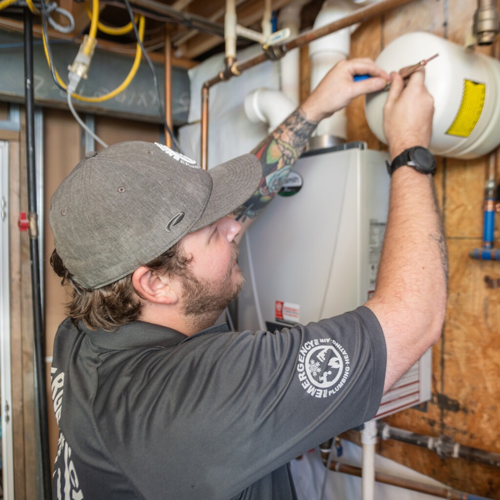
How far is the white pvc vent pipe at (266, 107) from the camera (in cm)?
143.9
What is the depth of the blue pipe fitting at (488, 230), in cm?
111.8
